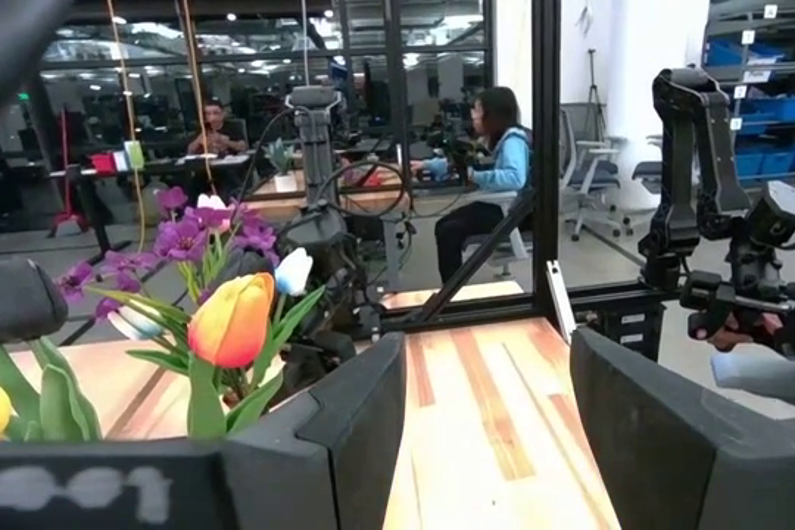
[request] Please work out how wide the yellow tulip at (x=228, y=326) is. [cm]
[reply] 3.1 cm
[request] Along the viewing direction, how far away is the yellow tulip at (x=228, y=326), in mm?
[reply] 214 mm
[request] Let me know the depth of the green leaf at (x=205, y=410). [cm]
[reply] 24.1 cm
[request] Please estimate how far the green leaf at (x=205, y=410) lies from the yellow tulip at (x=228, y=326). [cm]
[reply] 5.9 cm
